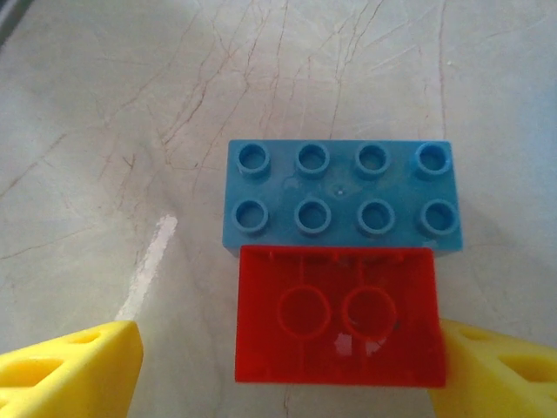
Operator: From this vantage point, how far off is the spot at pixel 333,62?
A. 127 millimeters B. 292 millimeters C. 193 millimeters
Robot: A
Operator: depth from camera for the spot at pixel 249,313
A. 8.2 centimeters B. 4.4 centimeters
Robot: A
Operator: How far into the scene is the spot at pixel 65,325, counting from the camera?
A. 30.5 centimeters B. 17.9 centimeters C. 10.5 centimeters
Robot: C
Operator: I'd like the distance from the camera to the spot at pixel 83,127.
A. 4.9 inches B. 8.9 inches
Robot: A
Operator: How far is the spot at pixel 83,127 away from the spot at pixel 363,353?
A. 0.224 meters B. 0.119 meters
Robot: B
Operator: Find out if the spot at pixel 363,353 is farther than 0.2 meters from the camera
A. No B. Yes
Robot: A
